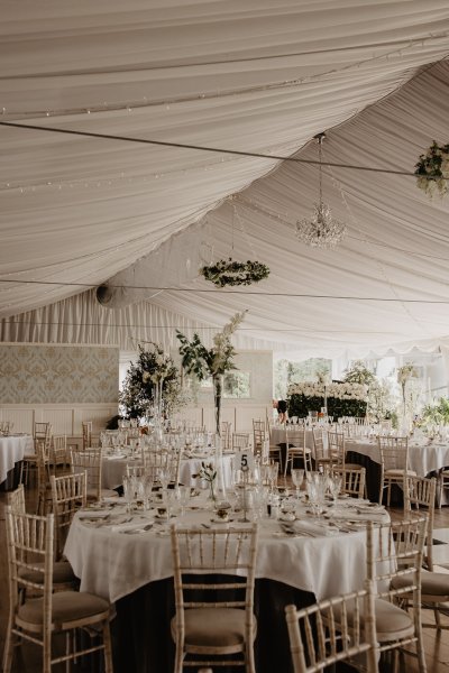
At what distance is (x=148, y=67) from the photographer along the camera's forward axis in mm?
2986

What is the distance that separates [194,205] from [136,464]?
3178 millimetres

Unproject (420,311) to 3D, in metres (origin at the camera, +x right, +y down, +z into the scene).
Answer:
(3.70, -0.48, 12.06)

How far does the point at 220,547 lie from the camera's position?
362 centimetres

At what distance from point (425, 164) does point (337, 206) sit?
11.8 ft

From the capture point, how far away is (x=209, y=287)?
13.8 m

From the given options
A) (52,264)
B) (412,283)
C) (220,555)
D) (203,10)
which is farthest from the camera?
(412,283)

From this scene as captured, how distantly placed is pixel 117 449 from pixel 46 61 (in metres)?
6.54

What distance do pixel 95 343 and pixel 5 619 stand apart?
11.5 m

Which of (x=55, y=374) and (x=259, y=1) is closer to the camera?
(x=259, y=1)

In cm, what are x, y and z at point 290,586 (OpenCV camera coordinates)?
(38, 146, 373)

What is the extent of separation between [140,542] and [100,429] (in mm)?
12051

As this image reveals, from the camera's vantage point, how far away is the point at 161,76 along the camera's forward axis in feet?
10.2

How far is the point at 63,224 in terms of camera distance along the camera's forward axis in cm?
591

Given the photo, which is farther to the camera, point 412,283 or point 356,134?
point 412,283

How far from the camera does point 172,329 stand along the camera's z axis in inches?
666

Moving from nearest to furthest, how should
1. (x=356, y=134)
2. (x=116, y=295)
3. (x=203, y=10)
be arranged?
(x=203, y=10)
(x=356, y=134)
(x=116, y=295)

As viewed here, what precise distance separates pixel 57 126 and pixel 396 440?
6.85 metres

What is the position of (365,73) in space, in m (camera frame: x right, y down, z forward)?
(0.98, -1.83, 4.45)

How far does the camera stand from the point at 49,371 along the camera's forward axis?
1516 centimetres

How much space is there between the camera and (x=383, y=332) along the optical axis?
47.3 ft

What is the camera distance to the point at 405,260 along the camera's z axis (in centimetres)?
925

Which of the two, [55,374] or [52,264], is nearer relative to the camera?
[52,264]
